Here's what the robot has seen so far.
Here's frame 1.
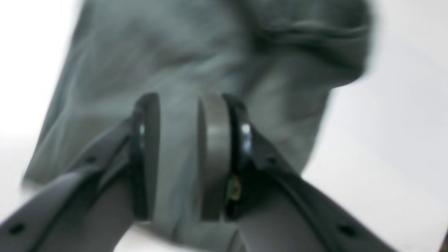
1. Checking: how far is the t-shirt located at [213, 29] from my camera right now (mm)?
Approx. 220 mm.
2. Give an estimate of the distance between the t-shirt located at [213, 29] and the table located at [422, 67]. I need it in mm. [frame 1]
Approx. 156 mm.
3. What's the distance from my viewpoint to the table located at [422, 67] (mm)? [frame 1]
Approx. 239 mm.
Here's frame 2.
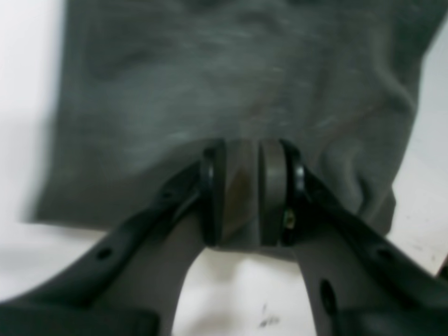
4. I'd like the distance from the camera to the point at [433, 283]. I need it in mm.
Approx. 49 mm.
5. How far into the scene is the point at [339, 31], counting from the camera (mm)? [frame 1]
Approx. 225 mm.
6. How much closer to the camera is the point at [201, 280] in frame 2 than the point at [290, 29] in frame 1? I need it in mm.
64 mm.
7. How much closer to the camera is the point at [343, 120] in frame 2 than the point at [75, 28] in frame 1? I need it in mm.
67 mm.
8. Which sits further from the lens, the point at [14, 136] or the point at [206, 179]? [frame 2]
The point at [14, 136].
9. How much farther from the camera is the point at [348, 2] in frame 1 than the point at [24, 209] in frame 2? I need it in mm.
84 mm.
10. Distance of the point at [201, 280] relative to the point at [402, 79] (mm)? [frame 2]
Approx. 167 mm.
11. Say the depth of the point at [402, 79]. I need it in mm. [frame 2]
Approx. 134 mm.
